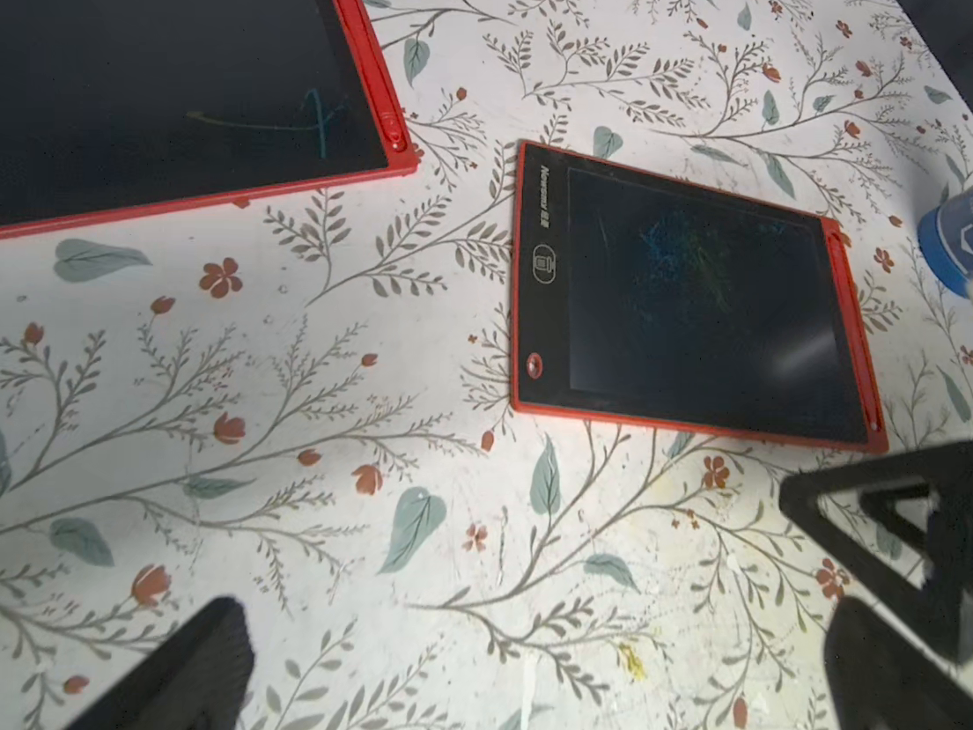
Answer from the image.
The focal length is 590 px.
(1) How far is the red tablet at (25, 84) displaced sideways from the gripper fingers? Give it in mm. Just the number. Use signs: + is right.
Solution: -214
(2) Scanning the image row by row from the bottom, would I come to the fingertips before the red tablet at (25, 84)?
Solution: yes
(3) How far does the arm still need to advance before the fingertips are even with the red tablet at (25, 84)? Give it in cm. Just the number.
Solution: 19.8
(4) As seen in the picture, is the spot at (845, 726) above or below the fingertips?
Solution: below
